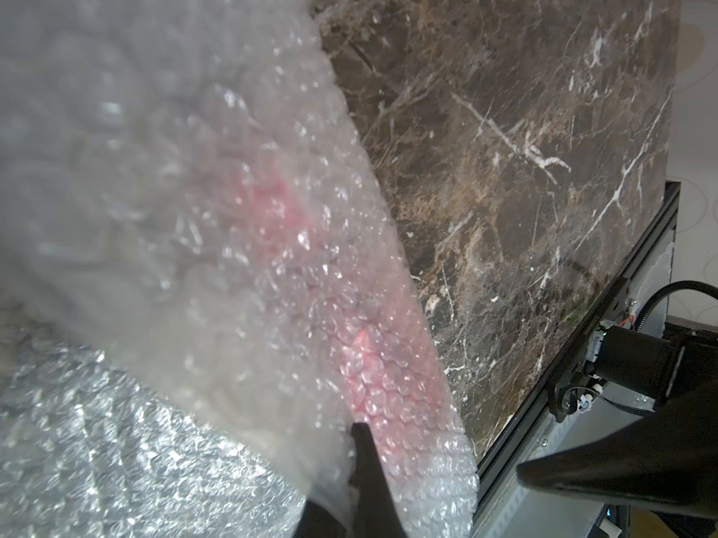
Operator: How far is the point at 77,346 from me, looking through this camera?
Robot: About 105 mm.
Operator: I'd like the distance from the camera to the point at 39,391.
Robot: About 101 mm.
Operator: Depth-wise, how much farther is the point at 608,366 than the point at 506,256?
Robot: About 109 mm.
